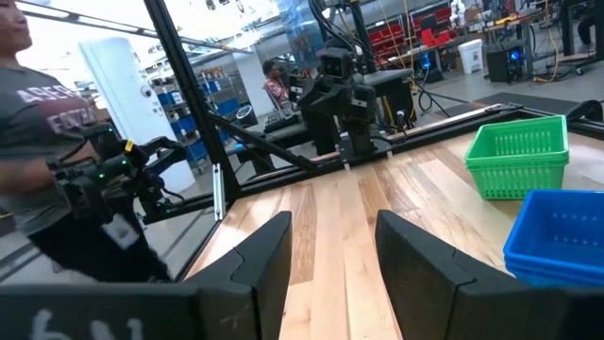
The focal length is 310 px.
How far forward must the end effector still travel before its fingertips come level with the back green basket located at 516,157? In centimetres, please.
27.6
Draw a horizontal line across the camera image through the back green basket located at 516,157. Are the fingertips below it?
yes
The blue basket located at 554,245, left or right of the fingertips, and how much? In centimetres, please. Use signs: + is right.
24.2
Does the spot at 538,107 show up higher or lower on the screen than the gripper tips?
higher
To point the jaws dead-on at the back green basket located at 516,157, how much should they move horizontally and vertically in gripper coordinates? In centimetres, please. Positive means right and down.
(25.9, 6.5)
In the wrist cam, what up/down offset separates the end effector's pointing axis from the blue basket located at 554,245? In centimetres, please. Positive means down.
12.3
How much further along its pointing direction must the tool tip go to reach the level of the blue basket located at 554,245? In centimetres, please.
16.7
